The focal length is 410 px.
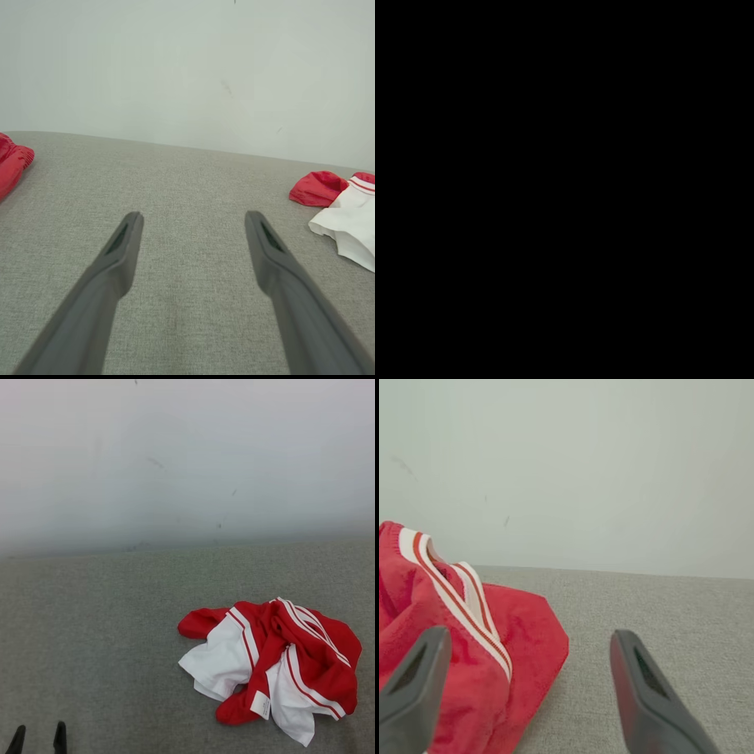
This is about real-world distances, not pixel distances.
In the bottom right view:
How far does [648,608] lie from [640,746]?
30.4 cm

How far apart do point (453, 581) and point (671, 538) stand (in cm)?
50.2

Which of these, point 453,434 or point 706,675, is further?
point 453,434

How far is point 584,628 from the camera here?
336mm

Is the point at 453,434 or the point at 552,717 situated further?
the point at 453,434

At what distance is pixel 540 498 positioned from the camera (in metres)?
0.637

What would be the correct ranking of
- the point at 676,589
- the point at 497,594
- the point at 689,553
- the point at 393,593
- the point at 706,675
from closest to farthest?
the point at 393,593 < the point at 497,594 < the point at 706,675 < the point at 676,589 < the point at 689,553

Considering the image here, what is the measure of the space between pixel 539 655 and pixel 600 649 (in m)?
0.097

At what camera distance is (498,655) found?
0.195 m

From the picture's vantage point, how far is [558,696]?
0.857 ft

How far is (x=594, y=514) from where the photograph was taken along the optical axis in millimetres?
647

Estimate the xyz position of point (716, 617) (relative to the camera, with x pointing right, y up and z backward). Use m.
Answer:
(0.131, -0.045, -0.376)

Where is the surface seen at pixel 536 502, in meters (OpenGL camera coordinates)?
(-0.047, 0.097, -0.641)

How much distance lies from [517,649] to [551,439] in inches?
17.41

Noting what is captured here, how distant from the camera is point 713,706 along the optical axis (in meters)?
0.268

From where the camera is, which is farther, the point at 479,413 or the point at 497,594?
the point at 479,413

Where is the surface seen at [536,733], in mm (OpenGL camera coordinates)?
(-17, -96, -233)

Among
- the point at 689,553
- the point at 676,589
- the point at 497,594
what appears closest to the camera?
the point at 497,594

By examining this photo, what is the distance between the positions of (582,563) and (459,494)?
0.223 metres

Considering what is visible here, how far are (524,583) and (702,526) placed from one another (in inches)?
13.96

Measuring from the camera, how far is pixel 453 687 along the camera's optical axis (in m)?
0.170

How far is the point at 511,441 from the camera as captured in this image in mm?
603

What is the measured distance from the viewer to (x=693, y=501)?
639 millimetres
